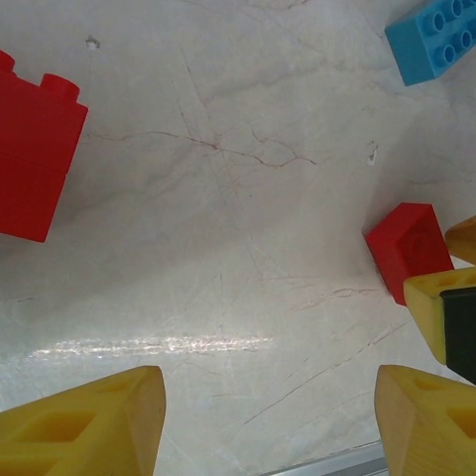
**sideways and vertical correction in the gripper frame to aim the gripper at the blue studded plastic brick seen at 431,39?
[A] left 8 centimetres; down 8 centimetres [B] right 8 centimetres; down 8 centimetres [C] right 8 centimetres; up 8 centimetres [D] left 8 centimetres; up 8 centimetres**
C

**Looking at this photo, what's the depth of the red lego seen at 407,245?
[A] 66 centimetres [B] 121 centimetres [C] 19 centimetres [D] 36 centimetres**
C

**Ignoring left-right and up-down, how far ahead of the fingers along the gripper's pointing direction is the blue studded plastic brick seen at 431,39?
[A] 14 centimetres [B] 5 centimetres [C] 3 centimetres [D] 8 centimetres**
A

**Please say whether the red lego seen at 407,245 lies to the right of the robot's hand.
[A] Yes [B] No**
A

